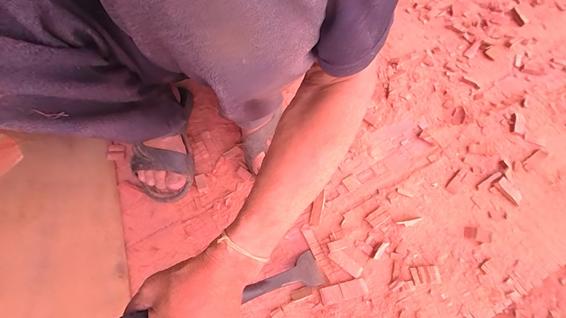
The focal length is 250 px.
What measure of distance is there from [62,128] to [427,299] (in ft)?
1.625

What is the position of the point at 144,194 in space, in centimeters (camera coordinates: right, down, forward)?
(-25.9, 6.6, 46.8)

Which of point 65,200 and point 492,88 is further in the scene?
point 492,88

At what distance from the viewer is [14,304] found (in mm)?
295

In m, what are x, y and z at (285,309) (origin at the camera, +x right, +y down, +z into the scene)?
(0.004, 0.227, 0.378)

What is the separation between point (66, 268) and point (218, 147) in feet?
0.950

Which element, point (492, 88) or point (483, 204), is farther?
point (492, 88)

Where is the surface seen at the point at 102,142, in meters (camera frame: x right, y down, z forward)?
(-0.355, -0.032, 0.493)

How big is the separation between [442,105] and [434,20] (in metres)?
0.248

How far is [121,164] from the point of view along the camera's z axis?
1.639 ft

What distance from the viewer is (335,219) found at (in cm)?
43.1

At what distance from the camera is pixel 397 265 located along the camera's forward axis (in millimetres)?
391

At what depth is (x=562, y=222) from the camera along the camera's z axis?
0.406 meters

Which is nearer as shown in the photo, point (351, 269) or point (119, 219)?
point (351, 269)

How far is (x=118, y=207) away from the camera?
1.506 ft

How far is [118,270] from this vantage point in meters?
0.401

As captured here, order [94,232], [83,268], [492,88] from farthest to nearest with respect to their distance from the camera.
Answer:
[492,88], [94,232], [83,268]

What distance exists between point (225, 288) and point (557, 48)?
2.685 feet

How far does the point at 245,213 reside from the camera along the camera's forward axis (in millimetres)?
241

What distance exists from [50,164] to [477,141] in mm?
740

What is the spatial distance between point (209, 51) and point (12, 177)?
0.428 metres

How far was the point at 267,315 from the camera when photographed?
0.381 m

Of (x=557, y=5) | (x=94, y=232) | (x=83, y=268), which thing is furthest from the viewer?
(x=557, y=5)
